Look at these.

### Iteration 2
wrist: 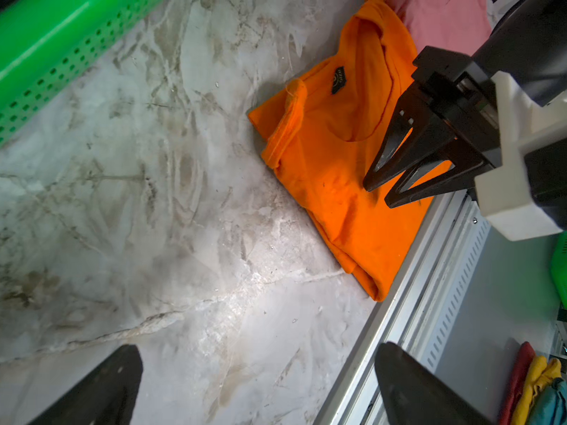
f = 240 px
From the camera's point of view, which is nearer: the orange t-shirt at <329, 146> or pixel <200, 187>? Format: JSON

{"value": "pixel <200, 187>"}

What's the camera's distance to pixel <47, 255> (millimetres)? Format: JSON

{"value_mm": 125}

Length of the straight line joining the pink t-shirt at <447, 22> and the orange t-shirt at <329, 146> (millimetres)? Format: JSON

{"value_mm": 297}


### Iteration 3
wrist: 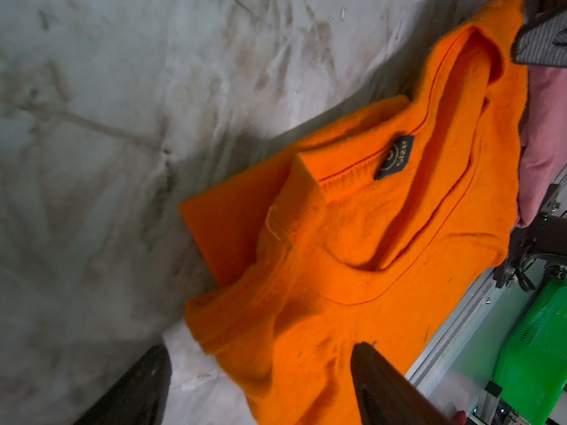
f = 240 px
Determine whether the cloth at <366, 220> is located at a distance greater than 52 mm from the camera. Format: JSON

{"value": true}


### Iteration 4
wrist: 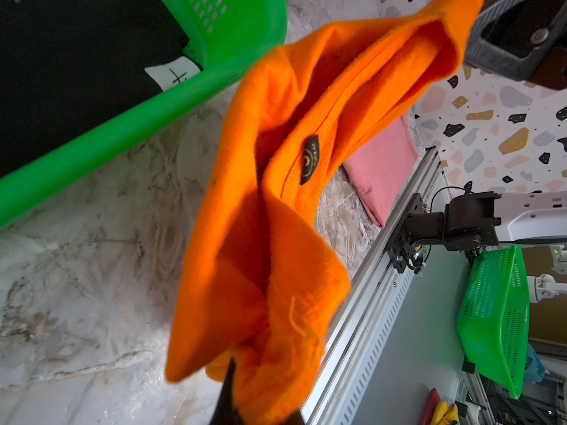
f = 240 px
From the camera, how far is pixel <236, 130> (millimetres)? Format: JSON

{"value_mm": 103}

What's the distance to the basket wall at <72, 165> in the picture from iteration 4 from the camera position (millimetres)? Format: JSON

{"value_mm": 107}

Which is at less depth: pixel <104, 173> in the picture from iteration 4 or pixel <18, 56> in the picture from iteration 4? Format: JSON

{"value": "pixel <18, 56> in the picture from iteration 4"}

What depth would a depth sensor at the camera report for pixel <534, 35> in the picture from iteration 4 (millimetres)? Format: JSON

{"value_mm": 153}

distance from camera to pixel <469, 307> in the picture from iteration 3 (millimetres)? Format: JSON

{"value_mm": 340}

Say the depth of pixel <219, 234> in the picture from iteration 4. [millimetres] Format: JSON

{"value_mm": 93}

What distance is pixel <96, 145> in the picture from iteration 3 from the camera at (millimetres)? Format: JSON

{"value_mm": 61}

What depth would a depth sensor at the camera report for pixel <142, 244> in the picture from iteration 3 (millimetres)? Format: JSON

{"value_mm": 74}

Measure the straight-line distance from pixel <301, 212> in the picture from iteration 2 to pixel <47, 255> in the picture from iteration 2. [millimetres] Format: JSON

{"value_mm": 187}

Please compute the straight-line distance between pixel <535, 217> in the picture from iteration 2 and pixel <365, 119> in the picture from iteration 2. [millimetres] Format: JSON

{"value_mm": 166}

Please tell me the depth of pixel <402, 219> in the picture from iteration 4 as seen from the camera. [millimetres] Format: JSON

{"value_mm": 537}

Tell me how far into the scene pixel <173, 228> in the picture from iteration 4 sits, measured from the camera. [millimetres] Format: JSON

{"value_mm": 223}

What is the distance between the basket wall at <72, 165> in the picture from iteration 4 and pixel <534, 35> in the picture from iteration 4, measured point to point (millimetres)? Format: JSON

{"value_mm": 259}

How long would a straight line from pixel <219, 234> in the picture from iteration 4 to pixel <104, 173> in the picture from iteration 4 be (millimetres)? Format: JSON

{"value_mm": 164}

